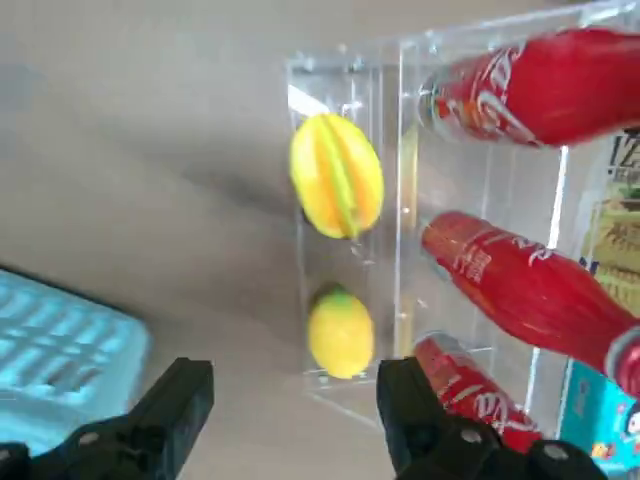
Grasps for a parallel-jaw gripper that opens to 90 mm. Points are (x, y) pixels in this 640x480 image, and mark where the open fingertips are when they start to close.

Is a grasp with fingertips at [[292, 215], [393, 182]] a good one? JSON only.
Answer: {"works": true}

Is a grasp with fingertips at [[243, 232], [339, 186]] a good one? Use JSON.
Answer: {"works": false, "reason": "finger_hits_object"}

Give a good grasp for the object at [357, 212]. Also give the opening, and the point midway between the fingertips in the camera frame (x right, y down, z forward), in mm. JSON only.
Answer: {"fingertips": [[285, 197], [387, 156]], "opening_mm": 90, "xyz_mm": [11, -55, 316]}

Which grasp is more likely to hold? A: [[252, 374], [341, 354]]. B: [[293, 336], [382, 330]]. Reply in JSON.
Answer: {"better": "B", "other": "finger_hits_object"}

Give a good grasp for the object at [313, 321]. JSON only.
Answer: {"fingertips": [[296, 332], [379, 326]]}

